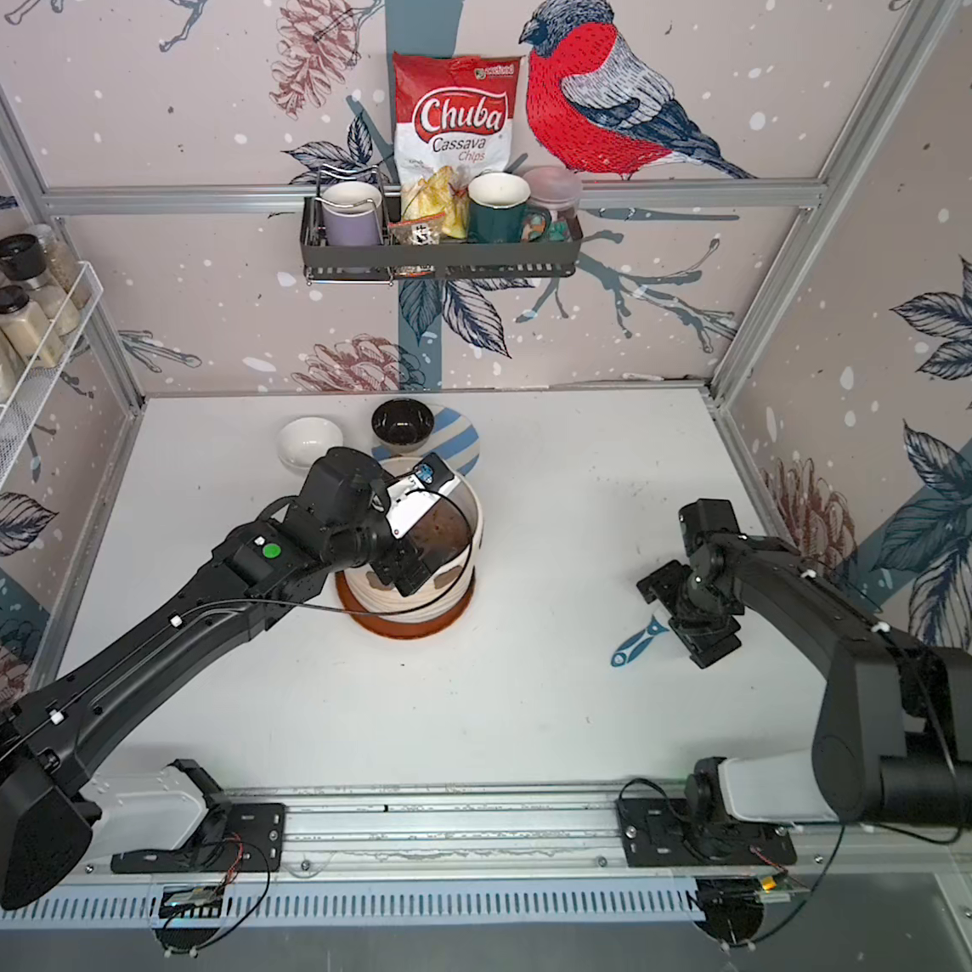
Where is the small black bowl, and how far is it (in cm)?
(402, 422), 113.7 cm
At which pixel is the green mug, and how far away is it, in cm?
(494, 210), 81.1 cm
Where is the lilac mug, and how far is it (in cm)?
(353, 208), 80.0 cm
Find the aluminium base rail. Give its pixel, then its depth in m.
(442, 831), 0.758 m
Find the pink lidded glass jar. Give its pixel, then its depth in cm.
(561, 201), 85.0 cm
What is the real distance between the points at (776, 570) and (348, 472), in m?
0.423
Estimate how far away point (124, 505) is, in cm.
108.5
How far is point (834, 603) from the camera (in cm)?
53.1
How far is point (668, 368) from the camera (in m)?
1.263
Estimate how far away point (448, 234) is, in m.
0.885
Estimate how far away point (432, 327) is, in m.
1.196
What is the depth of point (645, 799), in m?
0.765
